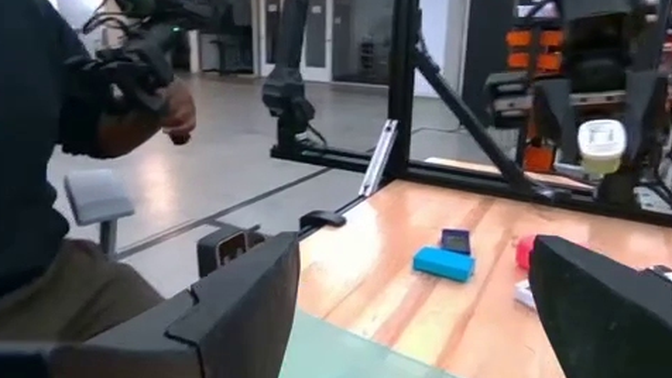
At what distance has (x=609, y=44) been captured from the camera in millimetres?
358

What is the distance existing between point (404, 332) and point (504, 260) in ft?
0.631

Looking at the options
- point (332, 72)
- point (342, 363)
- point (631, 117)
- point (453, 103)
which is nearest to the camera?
point (342, 363)

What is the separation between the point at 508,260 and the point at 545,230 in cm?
12.3

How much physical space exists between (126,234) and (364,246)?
7.386 feet

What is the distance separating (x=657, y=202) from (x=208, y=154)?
3.682 meters

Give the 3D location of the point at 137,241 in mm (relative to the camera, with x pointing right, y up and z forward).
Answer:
(-1007, -268, 2402)

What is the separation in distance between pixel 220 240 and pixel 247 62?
5520mm

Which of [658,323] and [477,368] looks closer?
[658,323]

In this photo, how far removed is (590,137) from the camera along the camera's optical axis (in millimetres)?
328

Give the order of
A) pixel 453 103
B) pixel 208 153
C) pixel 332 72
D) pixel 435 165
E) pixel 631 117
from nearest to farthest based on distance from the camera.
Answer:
pixel 631 117 < pixel 453 103 < pixel 435 165 < pixel 208 153 < pixel 332 72

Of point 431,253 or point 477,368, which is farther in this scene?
point 431,253

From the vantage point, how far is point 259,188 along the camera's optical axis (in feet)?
10.515

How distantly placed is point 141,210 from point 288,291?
2.947 m

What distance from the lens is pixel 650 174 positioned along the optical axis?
0.636 m

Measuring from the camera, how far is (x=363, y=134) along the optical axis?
3668 millimetres

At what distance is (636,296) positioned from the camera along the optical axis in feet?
0.223

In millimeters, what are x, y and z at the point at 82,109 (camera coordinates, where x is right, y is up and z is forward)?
(-343, 109, 635)

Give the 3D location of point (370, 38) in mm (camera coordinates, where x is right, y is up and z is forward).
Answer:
(404, 1732, 5162)

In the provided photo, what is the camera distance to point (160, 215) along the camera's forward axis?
107.85 inches

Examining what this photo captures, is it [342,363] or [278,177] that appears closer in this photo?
[342,363]

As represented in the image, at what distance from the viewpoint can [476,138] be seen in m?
0.734

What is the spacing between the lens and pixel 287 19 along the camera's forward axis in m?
0.823
